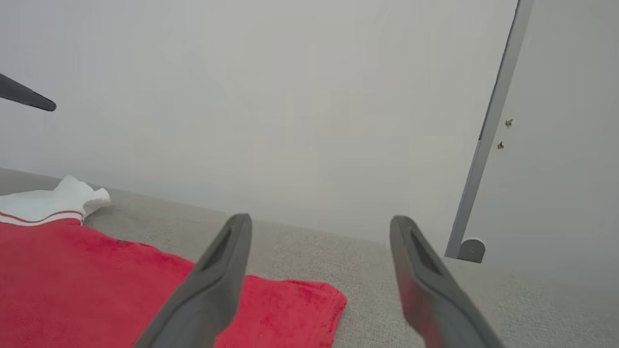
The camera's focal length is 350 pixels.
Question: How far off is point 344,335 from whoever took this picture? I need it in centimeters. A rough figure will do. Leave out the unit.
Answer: 27

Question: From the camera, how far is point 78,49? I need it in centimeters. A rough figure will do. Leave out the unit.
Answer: 59

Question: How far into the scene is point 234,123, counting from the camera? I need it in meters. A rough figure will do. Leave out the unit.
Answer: 0.59

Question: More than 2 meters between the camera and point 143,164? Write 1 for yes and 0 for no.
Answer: 0

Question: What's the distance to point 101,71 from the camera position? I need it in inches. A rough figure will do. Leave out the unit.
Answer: 24

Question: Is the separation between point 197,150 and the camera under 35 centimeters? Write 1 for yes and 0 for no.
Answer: 0

